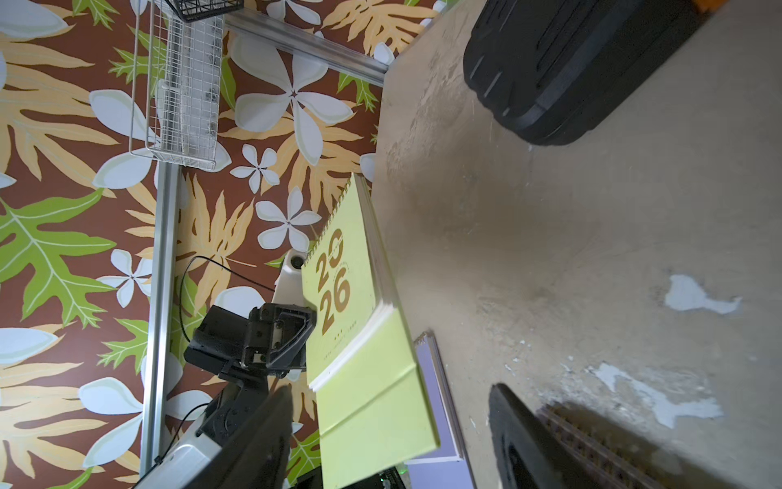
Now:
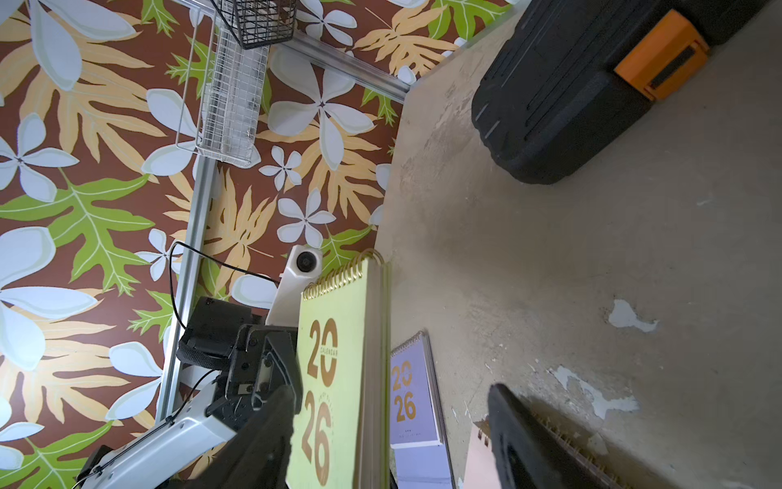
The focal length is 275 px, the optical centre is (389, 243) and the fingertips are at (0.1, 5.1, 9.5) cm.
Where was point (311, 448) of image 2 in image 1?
out of view
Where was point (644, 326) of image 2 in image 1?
[719, 306]
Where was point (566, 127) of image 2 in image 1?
[596, 58]
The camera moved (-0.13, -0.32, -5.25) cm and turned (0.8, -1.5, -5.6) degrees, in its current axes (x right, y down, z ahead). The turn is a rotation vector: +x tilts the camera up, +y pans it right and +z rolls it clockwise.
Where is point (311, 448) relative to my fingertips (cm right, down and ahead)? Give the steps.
Match in image 1: out of view, so can't triangulate
Depth by eye ≈ 15.8 cm
Right of the camera ≈ -4.5 cm
Down from the camera ≈ 11.0 cm
From the fingertips = (right, down, depth) − fingertips = (-4.5, 11.0, 15.8) − (0.1, 5.1, 9.5) = (-4.6, 5.9, 6.3) cm
Between the fingers? no
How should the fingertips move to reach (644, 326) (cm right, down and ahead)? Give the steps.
Match in image 1: (719, 306)
Lens distortion: small
Corrected for the turn = (719, 306) rotated by (-0.8, 1.5, 5.6) degrees = (730, 346)
Shift in x = 730 − 644 = 86 px
Pixels from centre = 730 − 389 = 341 px
Depth = (focal length × move right − pixels from centre × move ahead) / shift = (275 × (-0.13) − 341 × (-5.25)) / 86 = (-35.75 − (-1790.25)) / 86 = 1754.5 / 86 = 20.4 cm
Right of the camera ≈ 19.0 cm
Down from the camera ≈ 5.7 cm
From the fingertips = (right, down, depth) − fingertips = (19.0, 5.7, 20.4) − (0.1, 5.1, 9.5) = (18.9, 0.6, 10.9) cm
Between the fingers? no
